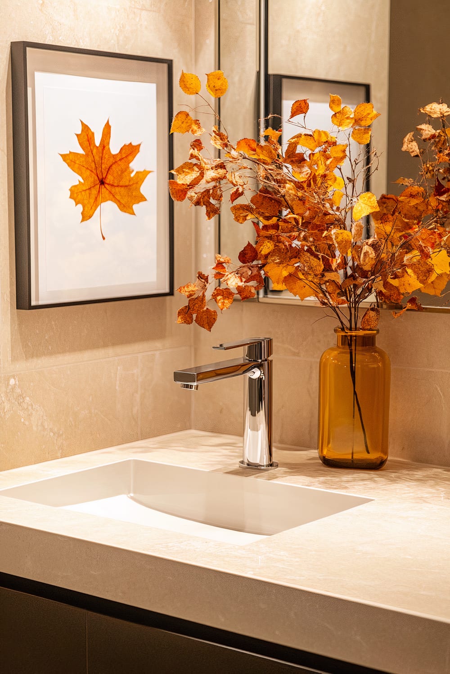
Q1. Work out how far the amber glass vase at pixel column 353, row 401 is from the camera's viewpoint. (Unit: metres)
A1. roughly 2.025 metres

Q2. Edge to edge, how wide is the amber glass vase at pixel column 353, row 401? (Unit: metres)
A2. roughly 0.099 metres

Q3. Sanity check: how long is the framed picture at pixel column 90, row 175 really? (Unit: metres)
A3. roughly 0.376 metres

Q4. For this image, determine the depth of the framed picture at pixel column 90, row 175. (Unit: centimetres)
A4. roughly 210.5 centimetres

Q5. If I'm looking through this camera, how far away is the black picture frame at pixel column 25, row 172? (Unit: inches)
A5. roughly 79.3 inches

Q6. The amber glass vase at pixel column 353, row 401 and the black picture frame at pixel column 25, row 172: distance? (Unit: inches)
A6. roughly 22.6 inches

